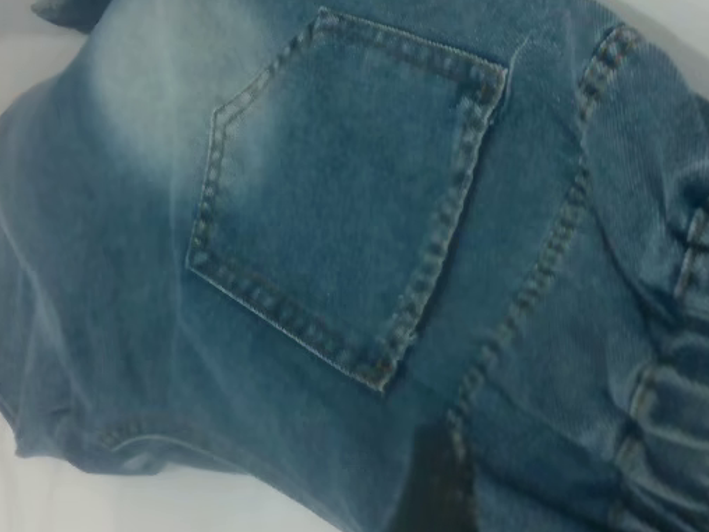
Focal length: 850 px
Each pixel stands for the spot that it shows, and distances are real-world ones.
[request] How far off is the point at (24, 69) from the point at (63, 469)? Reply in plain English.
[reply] approx 271 millimeters
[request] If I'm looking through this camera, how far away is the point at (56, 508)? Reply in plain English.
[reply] Somewhere near 468 millimeters.
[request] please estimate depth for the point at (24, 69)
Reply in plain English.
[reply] About 573 millimeters.
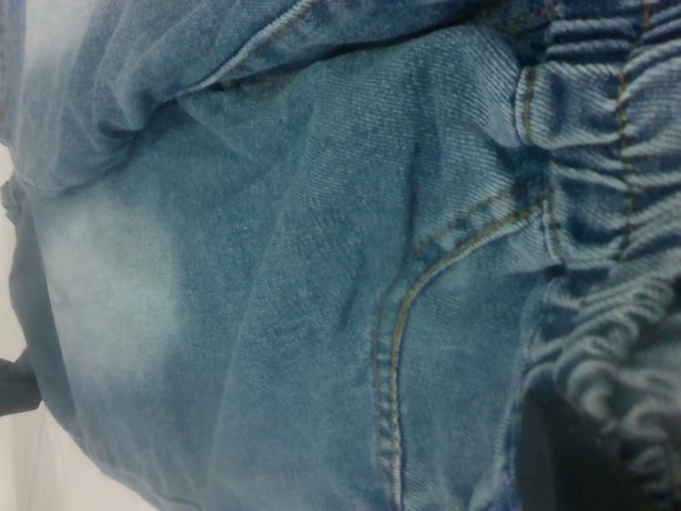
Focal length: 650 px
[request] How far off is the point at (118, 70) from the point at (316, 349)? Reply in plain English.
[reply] approx 135 millimeters
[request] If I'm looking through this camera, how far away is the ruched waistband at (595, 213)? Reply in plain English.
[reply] Somewhere near 136 millimeters.
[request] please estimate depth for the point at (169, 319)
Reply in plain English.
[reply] About 294 millimeters.
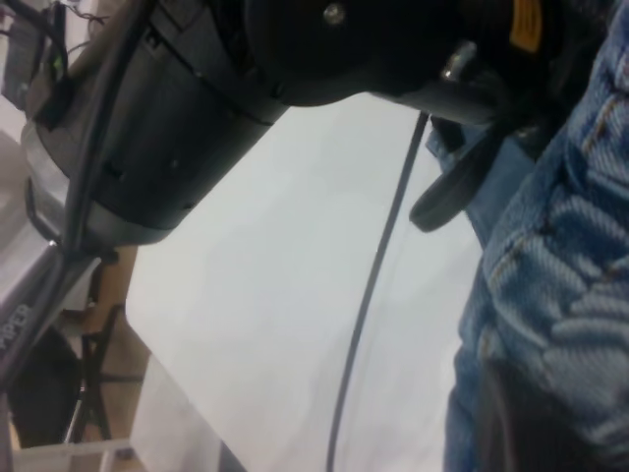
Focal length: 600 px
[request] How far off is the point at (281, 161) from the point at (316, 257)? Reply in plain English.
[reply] approx 112 millimeters
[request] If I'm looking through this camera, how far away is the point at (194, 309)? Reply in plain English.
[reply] Somewhere near 705 millimeters.
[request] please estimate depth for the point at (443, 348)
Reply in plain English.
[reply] About 414 millimeters.
